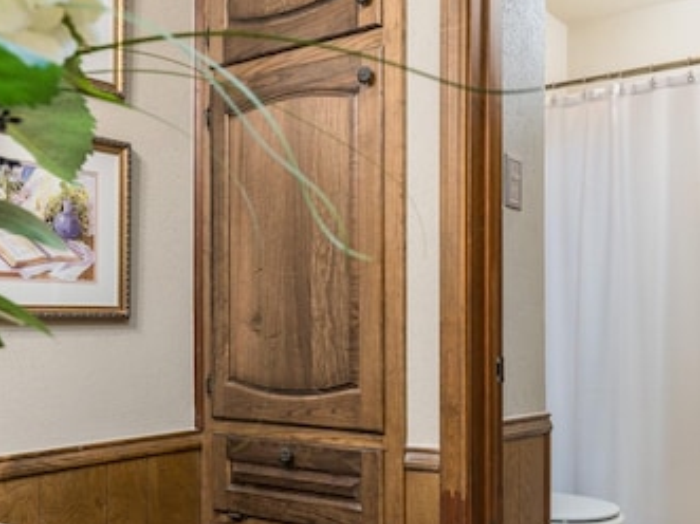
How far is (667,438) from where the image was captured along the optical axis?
269cm

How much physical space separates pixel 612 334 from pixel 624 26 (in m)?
1.37

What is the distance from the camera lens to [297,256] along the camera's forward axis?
79.4 inches

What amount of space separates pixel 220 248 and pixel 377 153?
1.91 ft

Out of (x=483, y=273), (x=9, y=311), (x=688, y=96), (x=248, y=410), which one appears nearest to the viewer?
(x=9, y=311)

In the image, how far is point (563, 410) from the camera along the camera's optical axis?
294cm

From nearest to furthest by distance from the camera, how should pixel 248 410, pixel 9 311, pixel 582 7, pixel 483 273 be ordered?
pixel 9 311, pixel 483 273, pixel 248 410, pixel 582 7

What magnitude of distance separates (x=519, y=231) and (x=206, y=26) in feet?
3.51

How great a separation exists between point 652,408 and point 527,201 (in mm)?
1131

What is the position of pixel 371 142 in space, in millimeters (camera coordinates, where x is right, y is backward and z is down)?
(54, -1885, -272)

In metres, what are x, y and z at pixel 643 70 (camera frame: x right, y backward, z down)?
(1.07, -2.85, -0.70)

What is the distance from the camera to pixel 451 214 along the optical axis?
172 centimetres

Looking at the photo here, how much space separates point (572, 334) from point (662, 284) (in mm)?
399

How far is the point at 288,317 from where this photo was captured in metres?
2.02

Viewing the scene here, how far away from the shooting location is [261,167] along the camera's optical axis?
212cm

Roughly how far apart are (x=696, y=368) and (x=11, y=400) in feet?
6.84

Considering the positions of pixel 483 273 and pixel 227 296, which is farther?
pixel 227 296

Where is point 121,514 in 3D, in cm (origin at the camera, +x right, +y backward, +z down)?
(-57, -207, 64)

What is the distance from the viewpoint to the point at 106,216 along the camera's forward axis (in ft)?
6.93

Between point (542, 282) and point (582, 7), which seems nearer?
point (542, 282)

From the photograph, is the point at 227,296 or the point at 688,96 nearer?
the point at 227,296

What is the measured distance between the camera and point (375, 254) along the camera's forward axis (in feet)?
6.10

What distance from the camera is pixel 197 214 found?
2.30m
